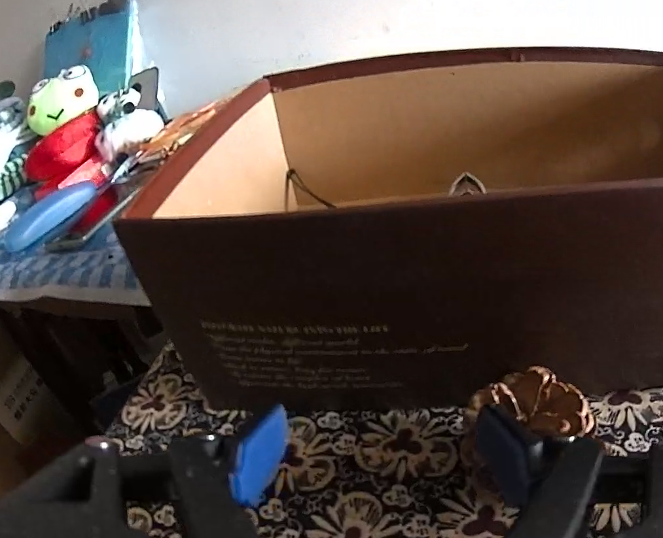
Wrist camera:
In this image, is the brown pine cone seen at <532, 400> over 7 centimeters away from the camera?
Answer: Yep
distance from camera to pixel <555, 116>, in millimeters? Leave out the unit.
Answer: 321
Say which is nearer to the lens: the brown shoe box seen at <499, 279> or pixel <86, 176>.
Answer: brown shoe box seen at <499, 279>
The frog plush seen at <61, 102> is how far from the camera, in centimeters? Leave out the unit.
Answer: 70.5
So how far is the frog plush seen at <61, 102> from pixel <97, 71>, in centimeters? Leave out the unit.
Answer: 12.0
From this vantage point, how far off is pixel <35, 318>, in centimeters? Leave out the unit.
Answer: 85.2
